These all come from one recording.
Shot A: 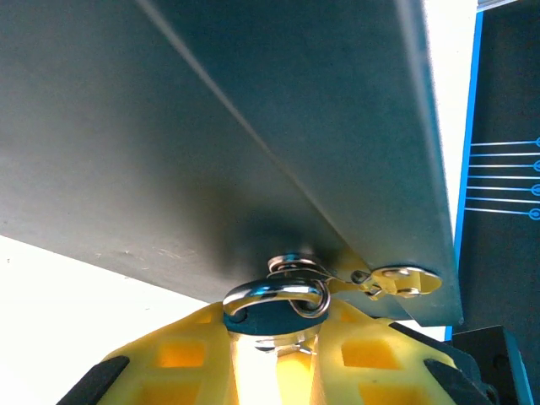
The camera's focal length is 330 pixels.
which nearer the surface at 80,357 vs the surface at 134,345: the surface at 134,345
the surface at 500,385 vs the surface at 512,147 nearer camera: the surface at 500,385
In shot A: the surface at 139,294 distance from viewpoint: 170 mm
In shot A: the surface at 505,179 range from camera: 529 mm
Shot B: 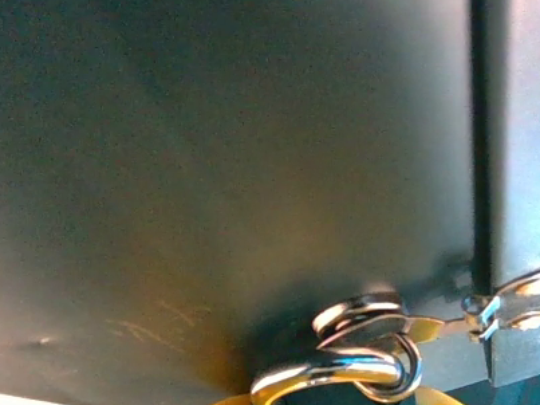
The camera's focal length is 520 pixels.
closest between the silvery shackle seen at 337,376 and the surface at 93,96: the surface at 93,96
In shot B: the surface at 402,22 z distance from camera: 33 mm
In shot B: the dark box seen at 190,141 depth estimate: 39 mm
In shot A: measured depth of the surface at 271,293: 66 mm
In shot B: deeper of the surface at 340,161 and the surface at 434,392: the surface at 434,392
